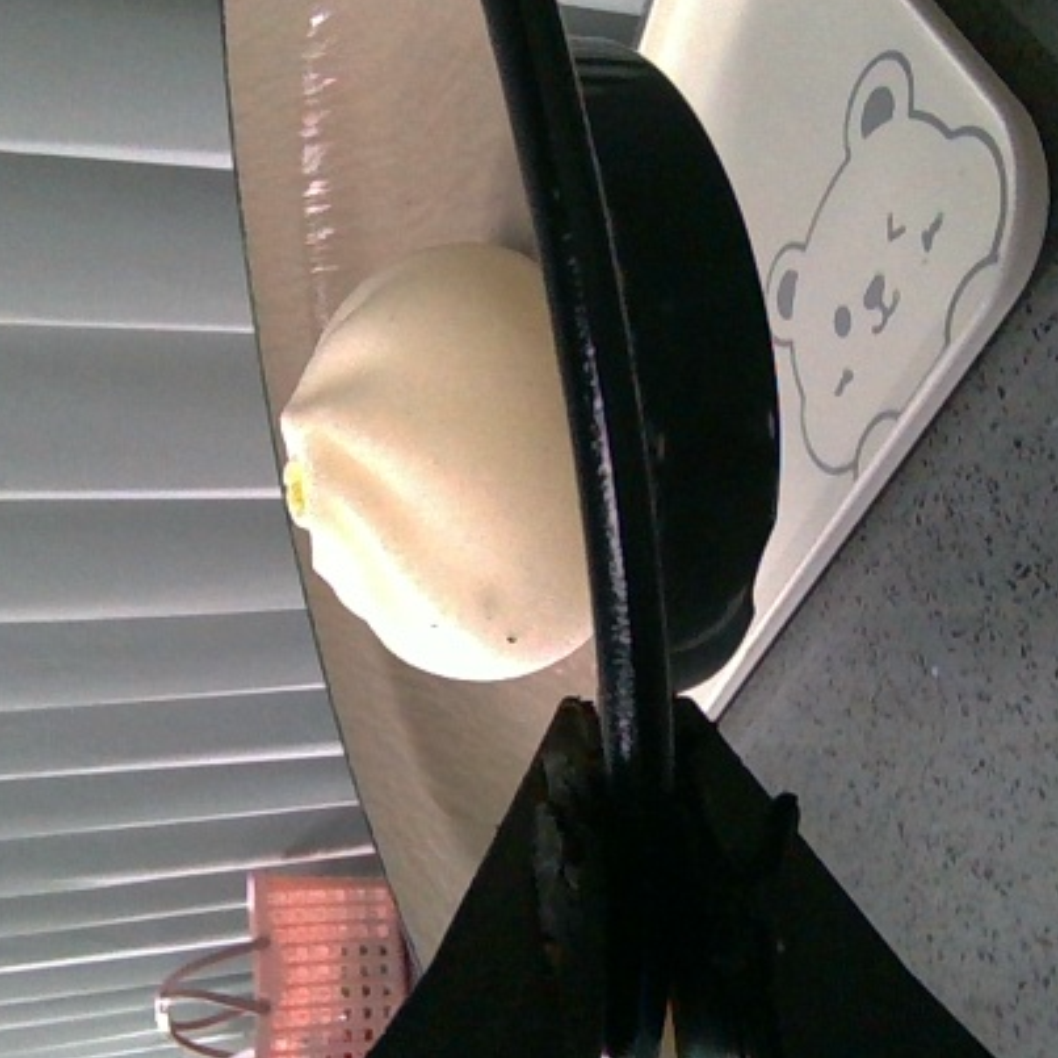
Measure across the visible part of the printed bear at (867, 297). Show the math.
Actual size ≈ 9.9 cm
Opposite edges: (804, 435), (946, 127)
Size in pixels = sqrt((946 - 804)^2 + (435 - 127)^2) = 339 px
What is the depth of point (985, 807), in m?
0.249
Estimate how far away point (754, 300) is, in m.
0.115
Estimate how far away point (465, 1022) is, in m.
0.061
